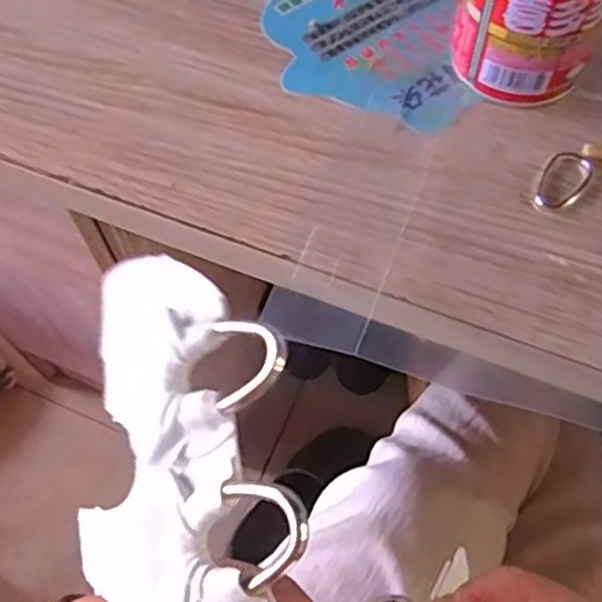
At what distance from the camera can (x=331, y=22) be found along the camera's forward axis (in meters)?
0.36

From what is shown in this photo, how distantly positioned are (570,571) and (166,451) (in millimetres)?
458

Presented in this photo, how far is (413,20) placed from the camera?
1.171 ft

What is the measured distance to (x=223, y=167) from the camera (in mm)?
319

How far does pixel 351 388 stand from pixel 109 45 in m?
0.71

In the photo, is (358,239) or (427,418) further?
(427,418)

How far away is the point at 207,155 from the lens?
321 millimetres

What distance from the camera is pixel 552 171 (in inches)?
12.38

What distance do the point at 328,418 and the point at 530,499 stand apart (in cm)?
44.9

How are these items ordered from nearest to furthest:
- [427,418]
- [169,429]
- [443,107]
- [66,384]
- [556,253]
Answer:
[169,429] → [556,253] → [443,107] → [427,418] → [66,384]

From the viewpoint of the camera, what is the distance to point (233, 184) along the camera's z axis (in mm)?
315

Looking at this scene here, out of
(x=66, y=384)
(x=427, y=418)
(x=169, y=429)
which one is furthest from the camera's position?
(x=66, y=384)

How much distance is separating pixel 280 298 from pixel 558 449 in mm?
387

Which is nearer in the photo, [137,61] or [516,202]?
[516,202]

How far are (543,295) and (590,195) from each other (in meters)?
0.06

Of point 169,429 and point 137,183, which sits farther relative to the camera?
point 137,183

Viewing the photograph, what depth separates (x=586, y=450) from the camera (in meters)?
0.60

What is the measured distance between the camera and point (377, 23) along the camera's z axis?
1.174 ft

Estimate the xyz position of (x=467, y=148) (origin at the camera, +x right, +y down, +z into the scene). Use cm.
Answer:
(7.5, -6.9, 32.0)

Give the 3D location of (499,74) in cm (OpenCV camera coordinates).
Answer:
(8.8, -10.1, 31.7)

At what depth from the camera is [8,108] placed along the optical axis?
33.4 centimetres

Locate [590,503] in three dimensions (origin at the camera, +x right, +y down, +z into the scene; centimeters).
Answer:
(22.8, 15.9, 56.9)

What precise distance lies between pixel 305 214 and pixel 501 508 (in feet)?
0.95
